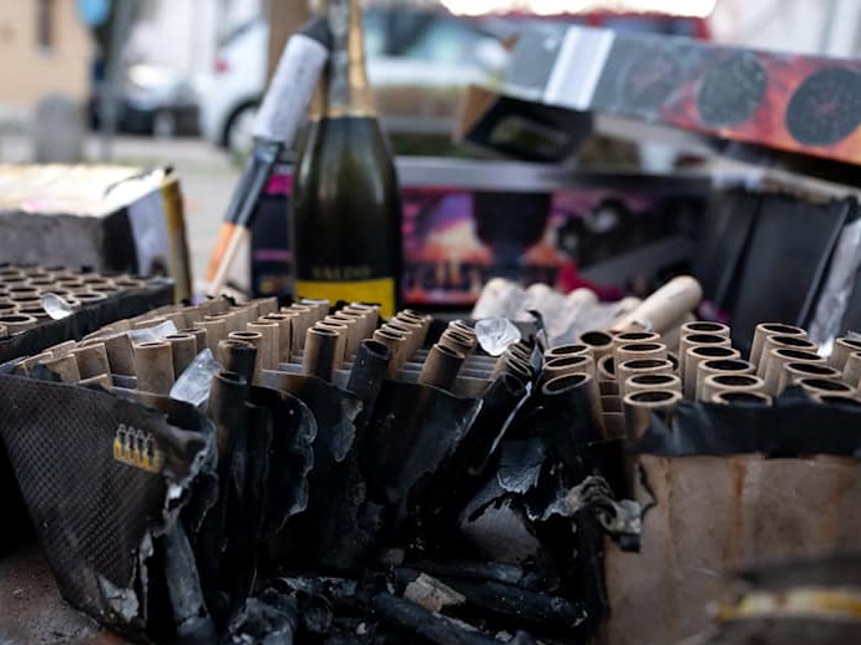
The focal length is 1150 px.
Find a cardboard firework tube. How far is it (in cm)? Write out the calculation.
Pixel: (663, 306)
Edge pixels: (613, 329), (700, 287)
Apparent size = √((700 − 613)² + (329 − 287)²) = 97 px
Physical size ≈ 6.3 cm
Depth = focal length × physical size ÷ apparent size = 1150 × 6.3 ÷ 97 = 74.7 cm
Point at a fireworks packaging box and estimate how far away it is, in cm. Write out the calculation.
Pixel: (513, 228)
Edge pixels: (256, 239), (700, 217)
Apparent size = √((700 − 256)² + (239 − 217)²) = 445 px
Physical size ≈ 41.8 cm
Depth = focal length × physical size ÷ apparent size = 1150 × 41.8 ÷ 445 = 108.0 cm
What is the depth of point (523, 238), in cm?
109.3
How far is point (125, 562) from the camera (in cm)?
53.6
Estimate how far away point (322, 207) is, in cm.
88.6
